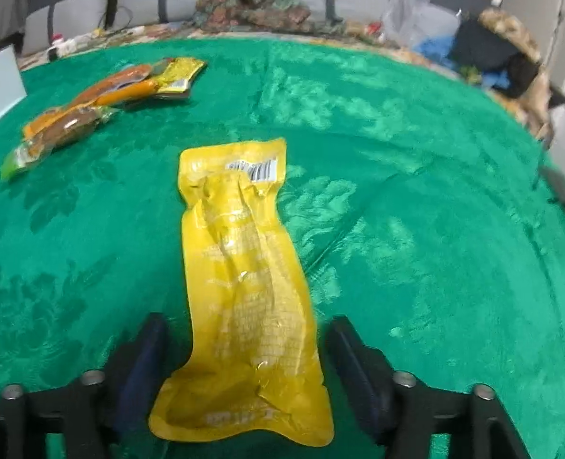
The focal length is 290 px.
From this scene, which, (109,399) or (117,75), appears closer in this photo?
(109,399)

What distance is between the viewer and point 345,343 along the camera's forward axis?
0.314ft

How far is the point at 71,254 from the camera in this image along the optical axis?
0.132 metres

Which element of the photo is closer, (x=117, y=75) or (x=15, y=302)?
(x=15, y=302)

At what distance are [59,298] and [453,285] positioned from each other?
21.3cm

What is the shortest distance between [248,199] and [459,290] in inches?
5.07

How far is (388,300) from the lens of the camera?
0.136m

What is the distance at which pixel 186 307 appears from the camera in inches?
4.83

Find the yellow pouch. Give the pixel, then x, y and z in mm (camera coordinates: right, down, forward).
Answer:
(244, 290), at (-15, 24, 113)

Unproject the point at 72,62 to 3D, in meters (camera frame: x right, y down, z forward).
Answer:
(-0.402, -0.347, 0.402)

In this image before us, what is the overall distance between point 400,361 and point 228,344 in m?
0.077

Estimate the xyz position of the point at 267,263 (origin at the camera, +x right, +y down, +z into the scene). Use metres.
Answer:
(-0.006, 0.014, 0.123)

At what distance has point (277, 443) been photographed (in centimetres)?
9.0

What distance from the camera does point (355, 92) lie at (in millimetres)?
302

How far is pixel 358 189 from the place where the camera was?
186 millimetres

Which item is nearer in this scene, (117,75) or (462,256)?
(462,256)

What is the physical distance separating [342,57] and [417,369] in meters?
0.448

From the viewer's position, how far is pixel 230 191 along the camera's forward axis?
0.144 m
